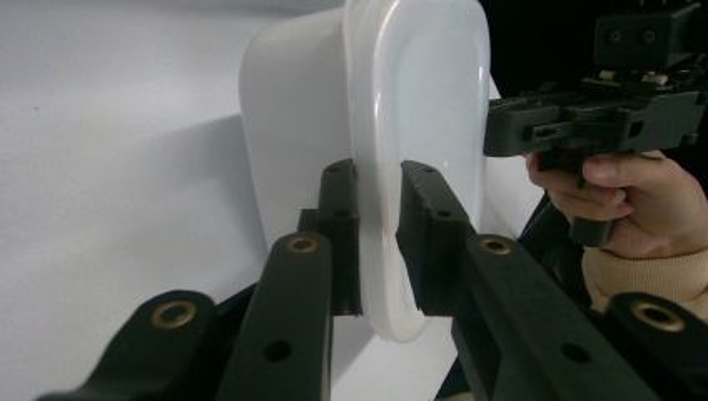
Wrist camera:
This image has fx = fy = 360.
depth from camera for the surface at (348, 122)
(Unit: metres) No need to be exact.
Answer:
about 0.13 m
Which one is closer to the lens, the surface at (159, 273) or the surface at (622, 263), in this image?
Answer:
the surface at (159, 273)
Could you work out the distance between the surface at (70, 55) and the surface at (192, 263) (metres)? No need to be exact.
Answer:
about 0.09 m
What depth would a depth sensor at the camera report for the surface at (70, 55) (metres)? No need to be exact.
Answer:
about 0.13 m
